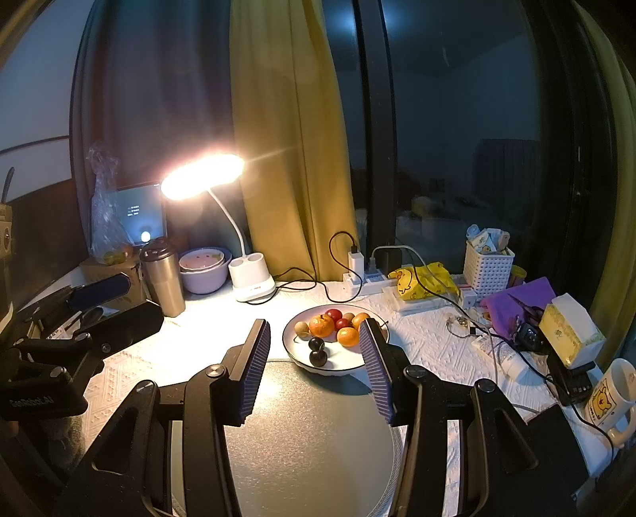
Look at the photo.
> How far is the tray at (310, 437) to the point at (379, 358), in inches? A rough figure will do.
approximately 10 inches
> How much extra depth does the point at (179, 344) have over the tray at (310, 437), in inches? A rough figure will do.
approximately 6 inches
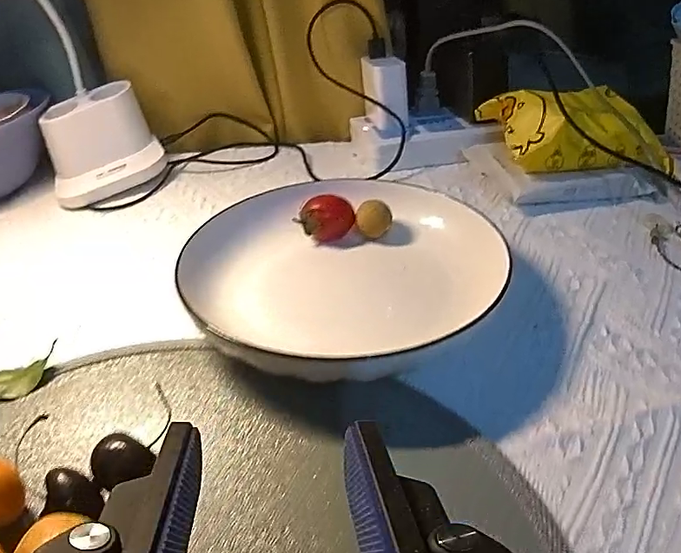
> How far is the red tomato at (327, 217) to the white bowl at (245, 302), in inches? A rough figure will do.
approximately 3 inches
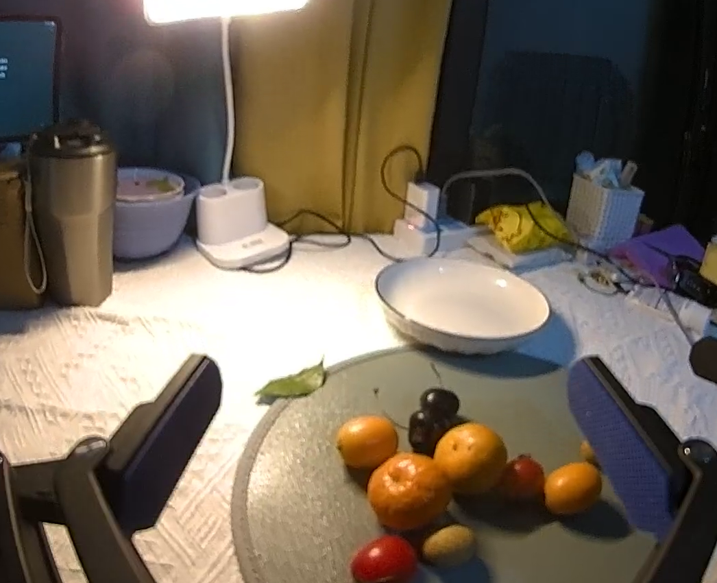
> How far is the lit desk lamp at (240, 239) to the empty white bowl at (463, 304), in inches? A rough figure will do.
approximately 11 inches
